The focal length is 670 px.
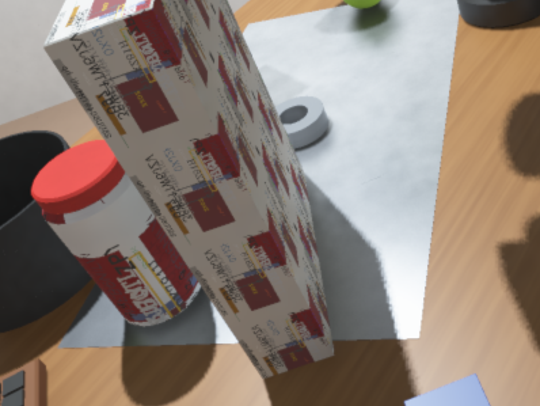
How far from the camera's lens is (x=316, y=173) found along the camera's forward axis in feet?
2.050

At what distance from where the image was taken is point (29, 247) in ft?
1.919

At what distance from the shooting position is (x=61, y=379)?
1.817 feet

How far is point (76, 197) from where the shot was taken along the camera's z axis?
0.471m

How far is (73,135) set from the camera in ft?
9.340

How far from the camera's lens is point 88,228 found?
48.4 cm

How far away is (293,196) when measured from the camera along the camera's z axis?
0.522m

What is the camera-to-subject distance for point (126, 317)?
55.3cm

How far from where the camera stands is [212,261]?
40.3 cm
